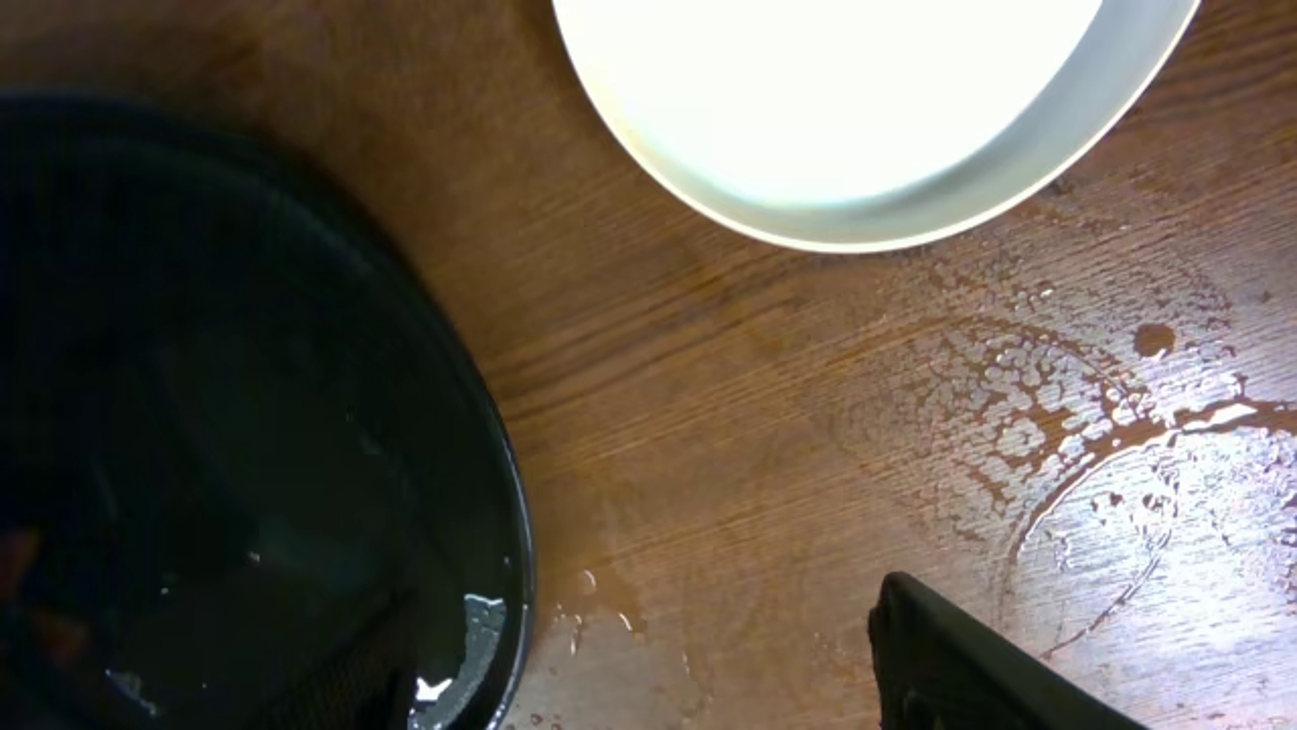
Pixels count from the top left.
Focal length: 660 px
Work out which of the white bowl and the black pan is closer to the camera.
the white bowl
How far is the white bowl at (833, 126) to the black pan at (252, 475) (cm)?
28.7 centimeters
